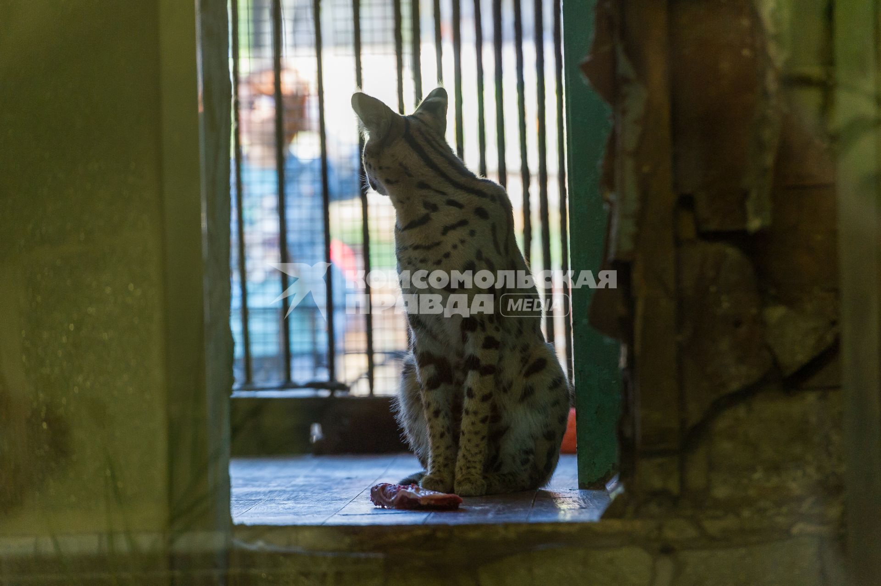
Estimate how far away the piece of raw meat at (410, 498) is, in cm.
600.0
